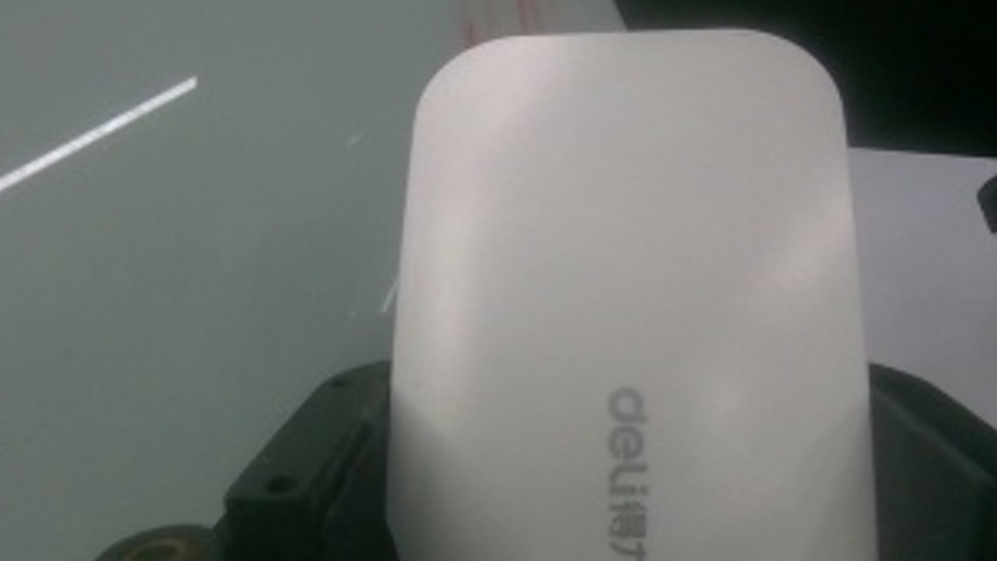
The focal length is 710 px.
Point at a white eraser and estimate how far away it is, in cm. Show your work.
Position in the image: (631, 506)
Edge pixels: (395, 395), (867, 395)
Size in the image = 867 - 395 = 472 px
Real size ≈ 5.7 cm
Distance = focal length × real size / size in the image = 710 × 5.7 / 472 = 8.6 cm
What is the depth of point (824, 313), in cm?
8.6
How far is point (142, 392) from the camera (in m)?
0.131
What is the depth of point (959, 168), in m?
0.476
